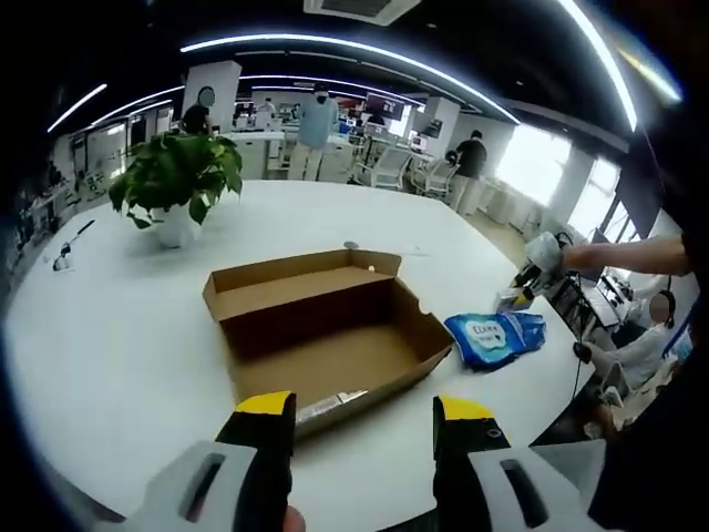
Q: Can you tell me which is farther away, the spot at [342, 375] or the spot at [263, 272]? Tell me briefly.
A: The spot at [263, 272] lies farther out.
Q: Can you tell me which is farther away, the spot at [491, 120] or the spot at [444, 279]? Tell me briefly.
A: The spot at [491, 120] lies farther out.
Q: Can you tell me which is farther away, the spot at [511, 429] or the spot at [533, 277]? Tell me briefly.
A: The spot at [533, 277] lies farther out.
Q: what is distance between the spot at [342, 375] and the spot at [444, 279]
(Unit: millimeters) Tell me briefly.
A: Close to 395 millimeters.
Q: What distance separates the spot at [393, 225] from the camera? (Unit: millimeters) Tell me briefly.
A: About 786 millimeters.
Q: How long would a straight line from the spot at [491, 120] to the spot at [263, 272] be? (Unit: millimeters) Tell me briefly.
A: About 6070 millimeters, straight-line.
